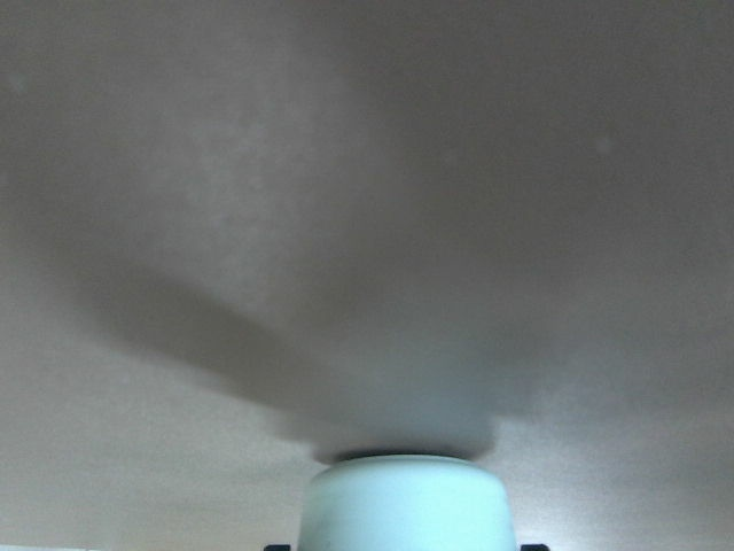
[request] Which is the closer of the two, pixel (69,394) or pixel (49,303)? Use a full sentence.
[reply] For pixel (69,394) versus pixel (49,303), closer to the camera is pixel (49,303).
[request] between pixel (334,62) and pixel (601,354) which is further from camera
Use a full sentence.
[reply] Of pixel (334,62) and pixel (601,354), the more distant from the viewpoint is pixel (601,354).
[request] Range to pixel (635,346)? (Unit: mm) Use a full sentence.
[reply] The distance from the camera to pixel (635,346) is 80mm.
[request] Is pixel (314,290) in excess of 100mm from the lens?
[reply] no
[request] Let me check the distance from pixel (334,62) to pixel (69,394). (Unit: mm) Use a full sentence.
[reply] The straight-line distance between pixel (334,62) and pixel (69,394) is 94mm.
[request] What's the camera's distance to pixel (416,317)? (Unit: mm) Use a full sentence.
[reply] Pixel (416,317) lies at roughly 72mm from the camera.
